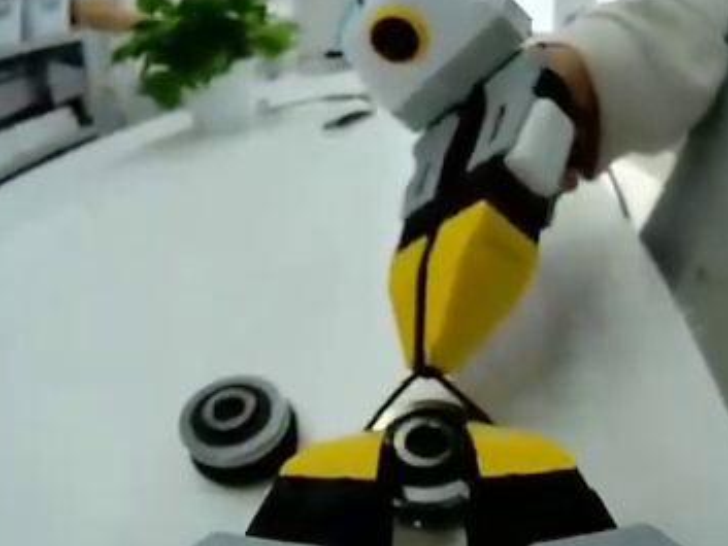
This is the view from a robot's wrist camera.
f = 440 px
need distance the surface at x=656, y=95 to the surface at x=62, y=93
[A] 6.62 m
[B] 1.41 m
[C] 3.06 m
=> [C]
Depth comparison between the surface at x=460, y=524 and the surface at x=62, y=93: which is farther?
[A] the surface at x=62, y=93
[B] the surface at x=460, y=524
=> [A]
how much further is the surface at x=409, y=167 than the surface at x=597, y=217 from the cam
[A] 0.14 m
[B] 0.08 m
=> [A]
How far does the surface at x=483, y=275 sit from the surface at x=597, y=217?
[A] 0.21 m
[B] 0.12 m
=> [A]
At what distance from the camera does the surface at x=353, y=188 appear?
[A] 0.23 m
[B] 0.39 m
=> [B]
